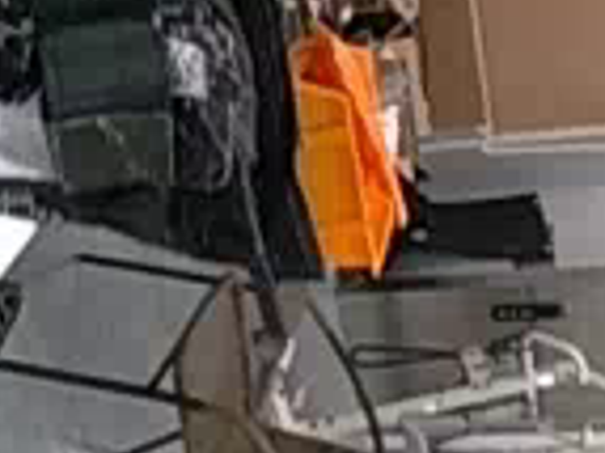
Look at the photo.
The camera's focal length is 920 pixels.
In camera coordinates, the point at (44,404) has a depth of 7ft.
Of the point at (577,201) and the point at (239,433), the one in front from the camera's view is the point at (239,433).
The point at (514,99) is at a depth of 12ft.
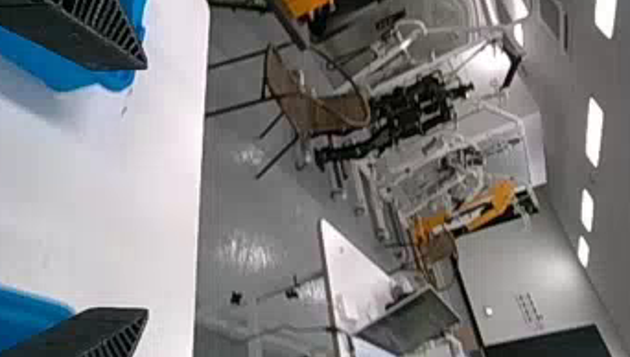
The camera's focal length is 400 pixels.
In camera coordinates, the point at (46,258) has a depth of 1ft.
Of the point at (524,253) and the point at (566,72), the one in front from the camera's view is the point at (566,72).
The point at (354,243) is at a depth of 12ft.
